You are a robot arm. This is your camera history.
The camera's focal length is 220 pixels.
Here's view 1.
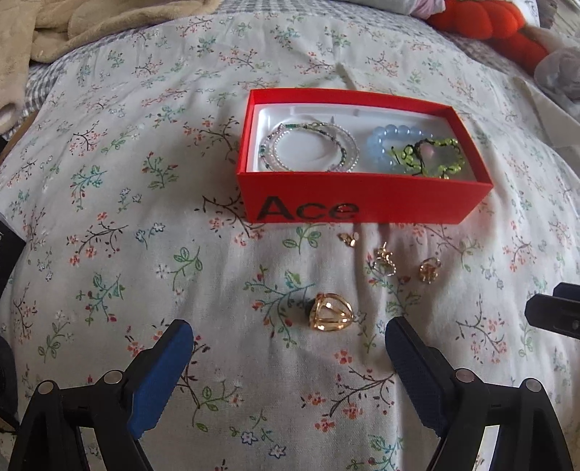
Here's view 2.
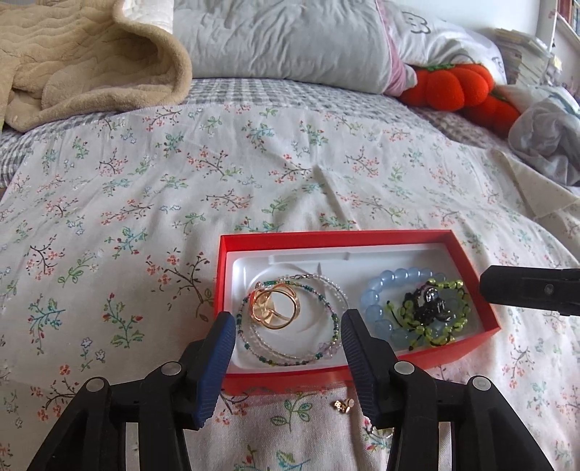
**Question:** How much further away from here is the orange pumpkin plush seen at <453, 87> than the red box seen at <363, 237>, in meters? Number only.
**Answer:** 0.385

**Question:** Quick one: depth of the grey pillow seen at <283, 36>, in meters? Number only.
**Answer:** 0.499

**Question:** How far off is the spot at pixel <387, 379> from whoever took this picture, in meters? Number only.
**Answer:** 0.070

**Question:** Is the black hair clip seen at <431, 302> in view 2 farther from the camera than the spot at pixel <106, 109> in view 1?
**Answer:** no

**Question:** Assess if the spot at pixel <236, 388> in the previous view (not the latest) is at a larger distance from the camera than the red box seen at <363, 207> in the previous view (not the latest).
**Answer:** no

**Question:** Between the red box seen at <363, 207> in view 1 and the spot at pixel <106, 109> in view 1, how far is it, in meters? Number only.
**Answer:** 0.329

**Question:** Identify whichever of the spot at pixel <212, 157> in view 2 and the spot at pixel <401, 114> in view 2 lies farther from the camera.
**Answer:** spot at pixel <401, 114> in view 2

